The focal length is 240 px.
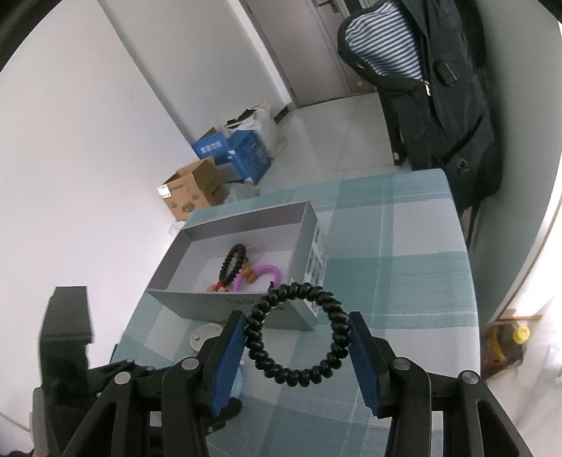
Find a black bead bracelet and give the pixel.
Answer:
(232, 262)

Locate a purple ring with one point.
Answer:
(265, 275)

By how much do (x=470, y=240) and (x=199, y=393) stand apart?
0.65 m

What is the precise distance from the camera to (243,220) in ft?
0.84

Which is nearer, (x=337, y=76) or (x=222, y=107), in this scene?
(x=222, y=107)

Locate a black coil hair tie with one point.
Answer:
(296, 334)

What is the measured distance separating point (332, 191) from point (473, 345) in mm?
253

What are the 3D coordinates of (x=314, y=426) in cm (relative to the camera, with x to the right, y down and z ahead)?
(2.2, 13.9, 12.7)

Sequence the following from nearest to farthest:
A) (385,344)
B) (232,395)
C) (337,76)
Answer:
(385,344) < (232,395) < (337,76)

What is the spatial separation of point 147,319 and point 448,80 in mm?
532

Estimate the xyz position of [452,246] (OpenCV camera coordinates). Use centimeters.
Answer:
(15.4, 1.2, 17.7)

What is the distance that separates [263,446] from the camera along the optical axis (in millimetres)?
126

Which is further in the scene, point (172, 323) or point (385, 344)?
point (172, 323)

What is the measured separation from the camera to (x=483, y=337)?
1.088 ft

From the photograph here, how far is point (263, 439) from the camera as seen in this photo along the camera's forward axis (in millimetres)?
131

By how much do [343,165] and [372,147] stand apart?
0.22 meters

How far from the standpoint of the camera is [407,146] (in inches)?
13.80

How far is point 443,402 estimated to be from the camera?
0.05m

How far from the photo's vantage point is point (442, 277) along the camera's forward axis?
6.44 inches

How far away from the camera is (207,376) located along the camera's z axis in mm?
67
